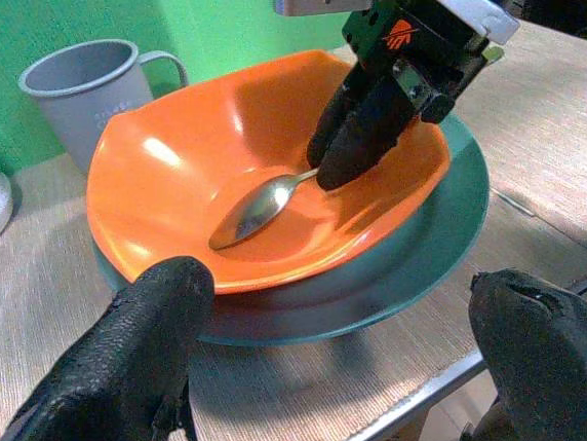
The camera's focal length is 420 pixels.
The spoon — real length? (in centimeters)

It's about 6.9 centimetres long.

